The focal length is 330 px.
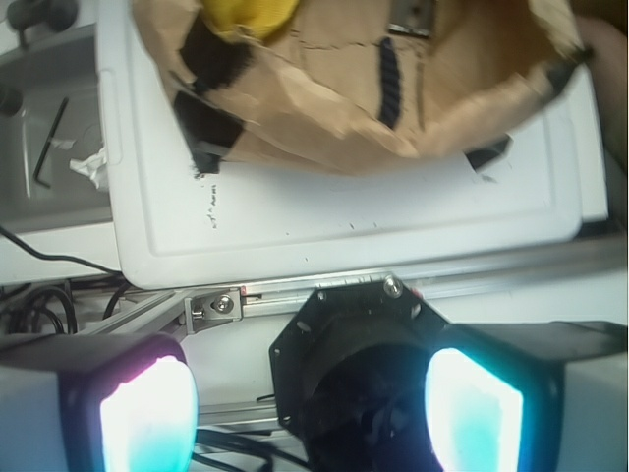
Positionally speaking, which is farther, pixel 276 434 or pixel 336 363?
pixel 276 434

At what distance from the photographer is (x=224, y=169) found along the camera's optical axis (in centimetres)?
28.8

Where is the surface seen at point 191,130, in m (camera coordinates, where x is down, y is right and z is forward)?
(-0.081, -0.079, 0.236)

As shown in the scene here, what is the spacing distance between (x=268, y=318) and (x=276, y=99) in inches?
7.65

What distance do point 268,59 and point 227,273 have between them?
0.604ft

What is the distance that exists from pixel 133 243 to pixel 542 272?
36.8 cm

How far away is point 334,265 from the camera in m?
0.282

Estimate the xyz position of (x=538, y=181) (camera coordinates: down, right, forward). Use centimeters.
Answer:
(-5.3, 21.5, 27.9)

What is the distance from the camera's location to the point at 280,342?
0.279m

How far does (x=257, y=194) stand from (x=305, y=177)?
44 millimetres

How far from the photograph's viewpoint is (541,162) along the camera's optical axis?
11.00 inches

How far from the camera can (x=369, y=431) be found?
20.5cm

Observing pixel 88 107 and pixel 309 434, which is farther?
pixel 88 107

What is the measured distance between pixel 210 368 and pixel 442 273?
0.739 feet

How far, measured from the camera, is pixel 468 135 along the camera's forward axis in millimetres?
157

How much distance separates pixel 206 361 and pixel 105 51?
12.25 inches

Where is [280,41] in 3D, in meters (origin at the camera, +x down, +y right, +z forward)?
(-0.175, -0.016, 0.279)

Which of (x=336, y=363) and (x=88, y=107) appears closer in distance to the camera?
(x=336, y=363)

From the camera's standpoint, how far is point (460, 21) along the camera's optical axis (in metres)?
0.267

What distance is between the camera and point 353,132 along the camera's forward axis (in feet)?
0.492

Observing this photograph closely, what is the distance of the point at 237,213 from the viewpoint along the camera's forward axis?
287 millimetres
